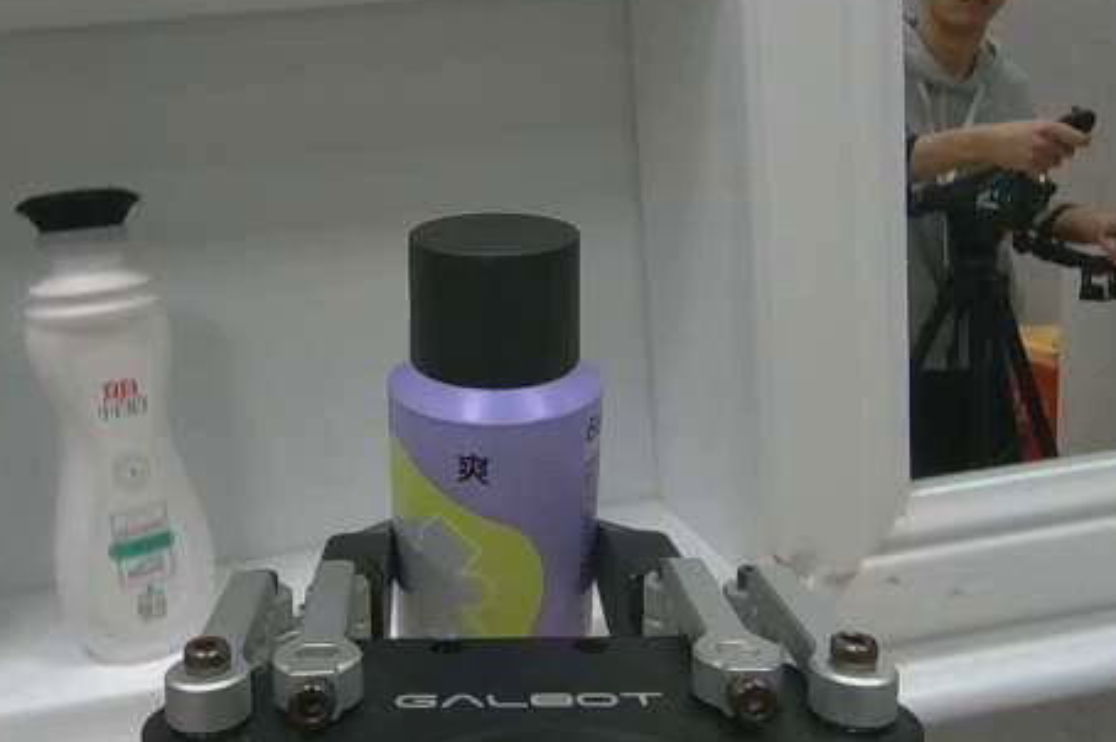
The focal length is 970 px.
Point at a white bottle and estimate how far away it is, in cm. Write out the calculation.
Pixel: (109, 433)
Edges: (86, 187), (146, 660)
Span in the image = √((146 − 86)² + (660 − 187)²) = 477 px
Physical span ≈ 14.9 cm
Depth = focal length × physical span ÷ span in the image = 970 × 14.9 ÷ 477 = 30.3 cm
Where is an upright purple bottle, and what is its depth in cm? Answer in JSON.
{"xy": [492, 465], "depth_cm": 18.7}
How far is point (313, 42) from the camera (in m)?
0.358
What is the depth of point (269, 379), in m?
0.377
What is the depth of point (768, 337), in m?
0.282
